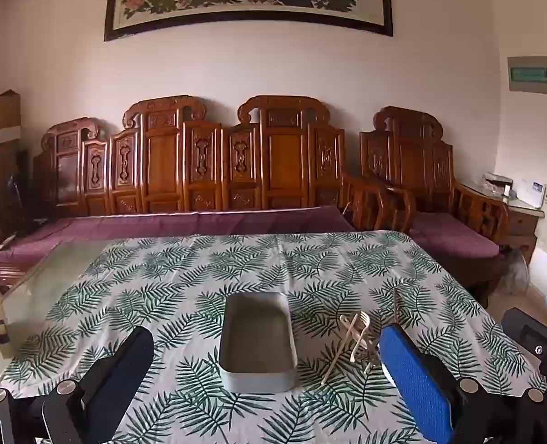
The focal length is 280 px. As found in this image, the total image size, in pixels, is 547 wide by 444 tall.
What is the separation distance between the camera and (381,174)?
1593 millimetres

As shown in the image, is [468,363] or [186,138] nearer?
[468,363]

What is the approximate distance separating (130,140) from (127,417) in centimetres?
154.8

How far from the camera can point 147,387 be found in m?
0.366

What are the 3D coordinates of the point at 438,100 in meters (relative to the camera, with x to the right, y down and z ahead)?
(1.111, -0.851, 1.534)

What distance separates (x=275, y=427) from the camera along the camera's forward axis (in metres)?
0.318

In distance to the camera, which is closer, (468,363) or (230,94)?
(468,363)

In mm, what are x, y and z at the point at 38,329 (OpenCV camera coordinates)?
(-544, 232, 441)

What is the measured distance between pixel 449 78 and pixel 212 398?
2.171 meters

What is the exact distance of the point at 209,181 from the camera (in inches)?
60.42

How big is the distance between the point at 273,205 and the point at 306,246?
28.57 inches

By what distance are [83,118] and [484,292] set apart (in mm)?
2607

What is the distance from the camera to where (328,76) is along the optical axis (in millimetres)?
1483

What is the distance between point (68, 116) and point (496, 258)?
2694 mm

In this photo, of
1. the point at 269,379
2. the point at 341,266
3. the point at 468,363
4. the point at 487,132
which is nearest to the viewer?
the point at 269,379

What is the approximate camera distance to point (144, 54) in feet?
4.436

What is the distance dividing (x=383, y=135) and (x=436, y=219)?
0.585 m

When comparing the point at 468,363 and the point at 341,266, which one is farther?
the point at 341,266

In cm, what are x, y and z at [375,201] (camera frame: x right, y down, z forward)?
(45.5, -9.8, 119.3)

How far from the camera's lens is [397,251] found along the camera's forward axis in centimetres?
85.1

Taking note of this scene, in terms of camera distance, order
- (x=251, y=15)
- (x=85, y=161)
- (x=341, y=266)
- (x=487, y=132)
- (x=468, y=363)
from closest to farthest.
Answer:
(x=468, y=363), (x=341, y=266), (x=251, y=15), (x=85, y=161), (x=487, y=132)

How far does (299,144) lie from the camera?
1.543m

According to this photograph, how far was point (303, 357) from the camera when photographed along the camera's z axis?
453 millimetres
